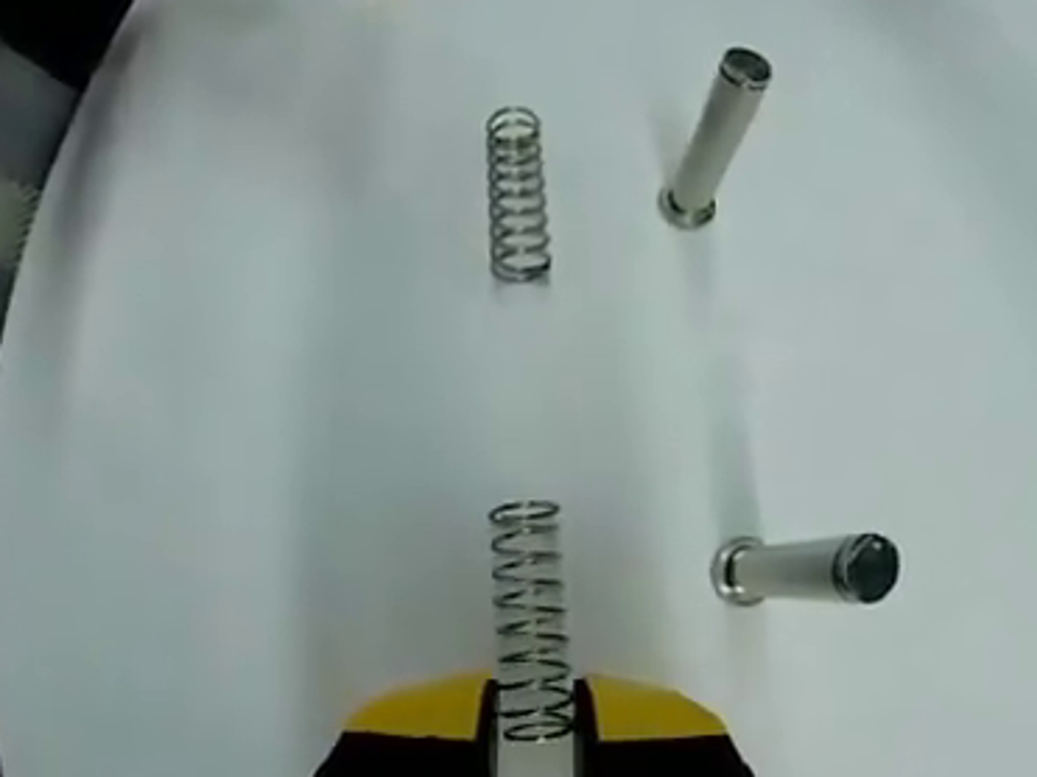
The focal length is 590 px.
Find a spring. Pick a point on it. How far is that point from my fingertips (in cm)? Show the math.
Where the fingertips would meet: pixel (533, 691), depth ≈ 12.5 cm
Spring: pixel (526, 529), depth ≈ 13.4 cm
Forward = object depth - fingertip depth = 13.4 - 12.5 = 0.9 cm
Right of the fingertips ≈ -0.1 cm
Down from the fingertips ≈ -3.7 cm
Straight-line distance = √(forward² + right² + down²) = √(0.9² + (-0.1)² + (-3.7)²) = 3.8 cm
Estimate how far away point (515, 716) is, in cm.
12.0
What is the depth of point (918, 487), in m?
0.14
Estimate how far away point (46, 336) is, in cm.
14.8
